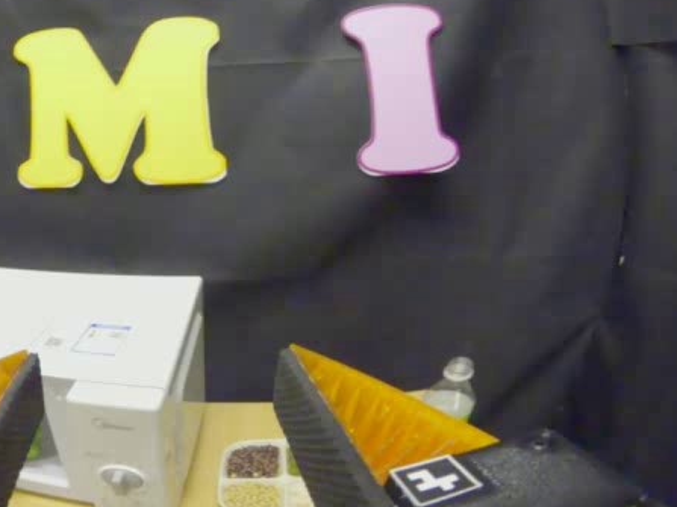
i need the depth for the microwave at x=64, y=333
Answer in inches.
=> 17.3
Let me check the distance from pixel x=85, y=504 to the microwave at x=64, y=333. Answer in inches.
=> 10.0
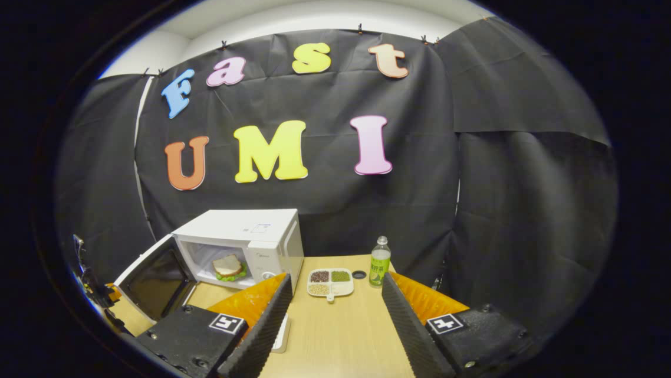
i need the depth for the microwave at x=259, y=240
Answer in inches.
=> 18.1
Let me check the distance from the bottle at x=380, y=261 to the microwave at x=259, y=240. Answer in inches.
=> 14.3
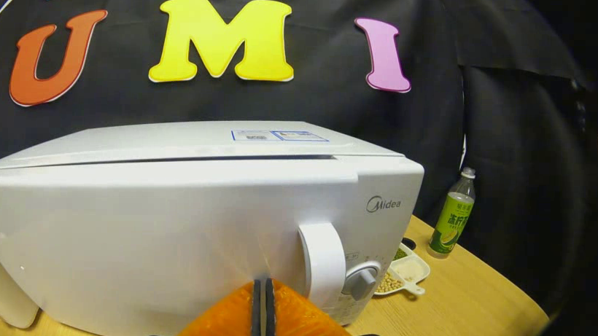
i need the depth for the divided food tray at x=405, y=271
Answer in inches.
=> 13.2
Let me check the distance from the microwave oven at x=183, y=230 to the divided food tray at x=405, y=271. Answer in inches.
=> 14.7
